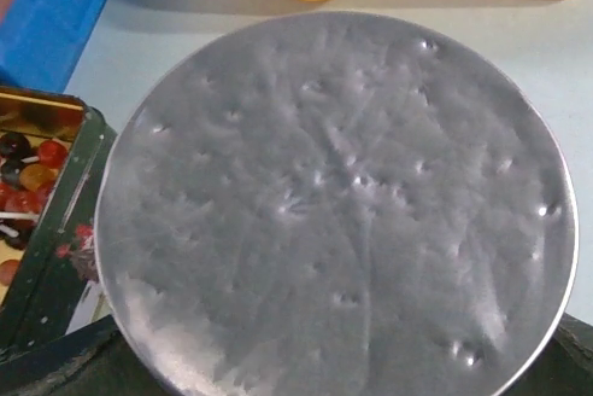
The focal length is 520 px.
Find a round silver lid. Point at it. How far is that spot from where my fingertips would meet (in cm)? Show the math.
Where the fingertips would meet: pixel (342, 288), depth ≈ 14.9 cm
Round silver lid: pixel (338, 220), depth ≈ 8.8 cm
Forward = object depth - fingertip depth = 8.8 - 14.9 = -6.1 cm
Right of the fingertips ≈ 0.0 cm
Down from the fingertips ≈ -1.9 cm
Straight-line distance = √(forward² + right² + down²) = √((-6.1)² + 0.0² + (-1.9)²) = 6.4 cm
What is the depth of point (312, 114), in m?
0.096
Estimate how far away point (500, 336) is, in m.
0.081
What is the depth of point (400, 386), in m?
0.078
